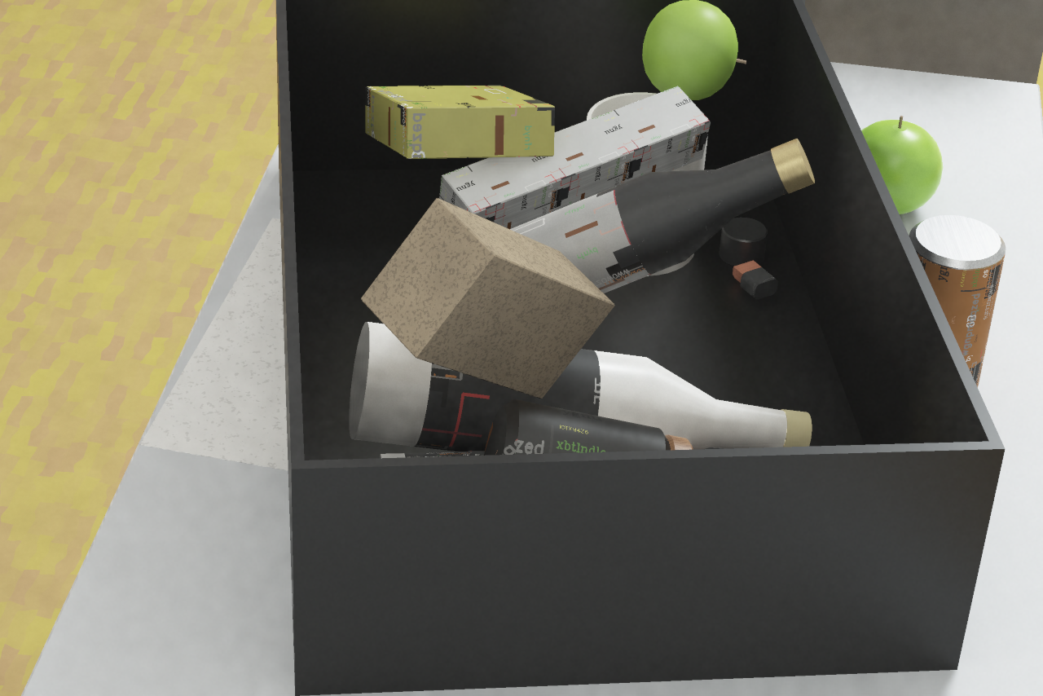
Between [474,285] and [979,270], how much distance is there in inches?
16.51

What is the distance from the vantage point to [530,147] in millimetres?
1554

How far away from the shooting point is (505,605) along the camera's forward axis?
1289mm

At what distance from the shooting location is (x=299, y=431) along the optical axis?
1243mm

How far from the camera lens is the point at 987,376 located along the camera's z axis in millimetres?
1610

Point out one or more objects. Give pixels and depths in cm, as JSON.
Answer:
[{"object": "cylinder", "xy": [743, 241], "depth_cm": 169.2}, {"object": "box", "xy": [583, 160], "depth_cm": 156.1}]

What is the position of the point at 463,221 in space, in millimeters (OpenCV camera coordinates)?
(-33, -72, 1274)

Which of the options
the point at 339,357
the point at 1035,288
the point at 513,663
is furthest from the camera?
the point at 1035,288

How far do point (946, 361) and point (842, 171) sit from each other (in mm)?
268

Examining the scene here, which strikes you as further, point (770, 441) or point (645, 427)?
point (770, 441)

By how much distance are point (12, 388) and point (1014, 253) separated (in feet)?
4.99

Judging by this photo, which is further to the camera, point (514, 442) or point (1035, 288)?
point (1035, 288)

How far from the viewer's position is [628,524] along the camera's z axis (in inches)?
49.73

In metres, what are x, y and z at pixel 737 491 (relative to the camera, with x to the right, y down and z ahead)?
(0.122, 0.081, 1.258)

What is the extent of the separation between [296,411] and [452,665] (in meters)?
0.18

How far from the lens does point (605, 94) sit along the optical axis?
1.78 metres

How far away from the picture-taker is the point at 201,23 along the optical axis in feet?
12.12

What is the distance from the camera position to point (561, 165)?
155.6 centimetres
